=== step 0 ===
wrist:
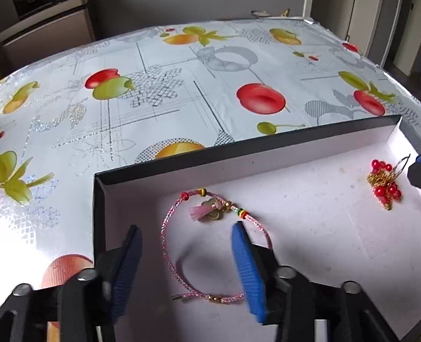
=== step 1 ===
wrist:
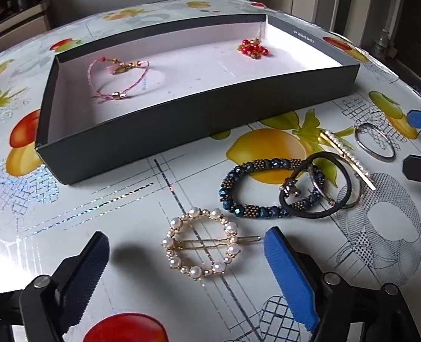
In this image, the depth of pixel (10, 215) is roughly twelve centimetres.
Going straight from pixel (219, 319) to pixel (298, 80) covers seventeen centimetres.
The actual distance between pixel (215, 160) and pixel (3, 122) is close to twenty-five centimetres.
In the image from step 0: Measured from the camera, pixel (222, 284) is thirteen centimetres away.
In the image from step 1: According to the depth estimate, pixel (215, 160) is sixteen centimetres from the camera.
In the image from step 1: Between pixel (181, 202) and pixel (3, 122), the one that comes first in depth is pixel (181, 202).
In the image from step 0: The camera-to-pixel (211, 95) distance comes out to twenty-five centimetres.
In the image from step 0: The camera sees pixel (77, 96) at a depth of twenty-six centimetres.
